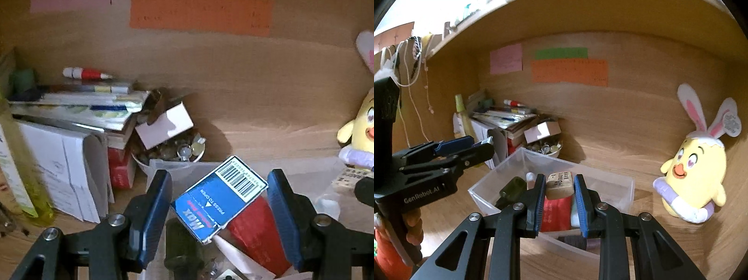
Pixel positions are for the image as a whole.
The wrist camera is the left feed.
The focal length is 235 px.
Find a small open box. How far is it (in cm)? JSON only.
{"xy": [165, 125], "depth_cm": 30.3}
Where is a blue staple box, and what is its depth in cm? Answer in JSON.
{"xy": [219, 204], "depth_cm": 11.4}
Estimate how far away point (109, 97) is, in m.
0.259
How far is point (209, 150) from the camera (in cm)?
41.5
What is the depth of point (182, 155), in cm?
31.6
